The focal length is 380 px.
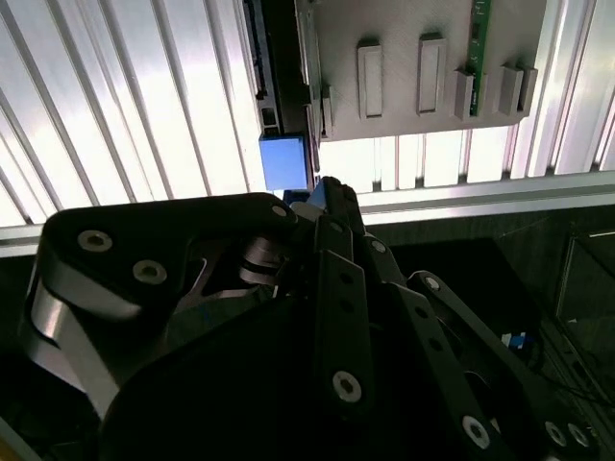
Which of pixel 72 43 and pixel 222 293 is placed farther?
pixel 72 43

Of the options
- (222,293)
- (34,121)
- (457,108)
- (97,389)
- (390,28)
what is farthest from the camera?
(34,121)

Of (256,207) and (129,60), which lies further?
(129,60)

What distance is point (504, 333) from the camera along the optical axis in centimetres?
107.8

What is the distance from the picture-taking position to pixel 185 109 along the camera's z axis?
32.7 centimetres

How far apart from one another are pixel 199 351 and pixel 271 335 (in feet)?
0.052

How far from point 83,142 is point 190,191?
0.104 m

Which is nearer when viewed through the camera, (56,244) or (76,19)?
(56,244)

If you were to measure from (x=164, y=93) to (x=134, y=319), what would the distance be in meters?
0.293

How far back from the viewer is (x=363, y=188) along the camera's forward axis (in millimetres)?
362

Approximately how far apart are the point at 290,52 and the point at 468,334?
0.127 meters

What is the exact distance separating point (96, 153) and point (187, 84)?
113 mm

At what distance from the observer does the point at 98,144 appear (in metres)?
0.345

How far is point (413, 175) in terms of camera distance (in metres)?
0.352

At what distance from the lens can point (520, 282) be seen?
1.124 metres

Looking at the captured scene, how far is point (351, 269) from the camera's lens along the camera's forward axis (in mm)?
98

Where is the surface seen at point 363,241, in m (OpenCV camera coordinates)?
(0.018, 0.004, 0.121)

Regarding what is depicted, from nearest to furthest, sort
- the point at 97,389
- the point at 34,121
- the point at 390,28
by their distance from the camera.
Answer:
the point at 97,389 < the point at 390,28 < the point at 34,121

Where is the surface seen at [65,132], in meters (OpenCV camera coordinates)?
(-0.217, -0.087, 0.340)

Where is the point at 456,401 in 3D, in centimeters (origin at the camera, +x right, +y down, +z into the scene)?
(2.8, 3.2, 6.9)

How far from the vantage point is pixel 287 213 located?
0.115 metres

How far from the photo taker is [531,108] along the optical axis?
0.315 metres

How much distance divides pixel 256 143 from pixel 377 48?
0.129m
